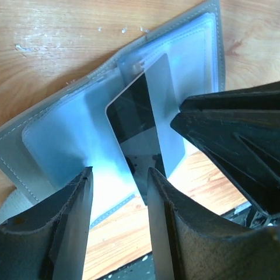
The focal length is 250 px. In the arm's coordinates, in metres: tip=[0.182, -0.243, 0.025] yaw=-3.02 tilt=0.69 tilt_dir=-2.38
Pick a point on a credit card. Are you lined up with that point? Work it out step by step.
Credit card: at (144, 125)
Going straight down, the gripper lands at: (105, 159)
Error right in the image ≈ 0.016 m
Error up in the image ≈ 0.026 m
Image right, in the arm's axes = (cos(yaw), sin(yaw)) = (cos(-3.02), sin(-3.02)) = (-0.993, -0.121)
Image up, in the arm's axes = (-sin(yaw), cos(yaw)) = (0.121, -0.993)
Move = error right × image right + error up × image up = 0.016 × (-0.993, -0.121) + 0.026 × (0.121, -0.993) = (-0.013, -0.028) m
Target = tip + move = (0.182, -0.243) + (-0.013, -0.028) = (0.169, -0.271) m
Length of the move = √((-0.013)² + (-0.028)²) = 0.031 m
Lined up (within 0.02 m)? 0.031 ≥ 0.02, so no
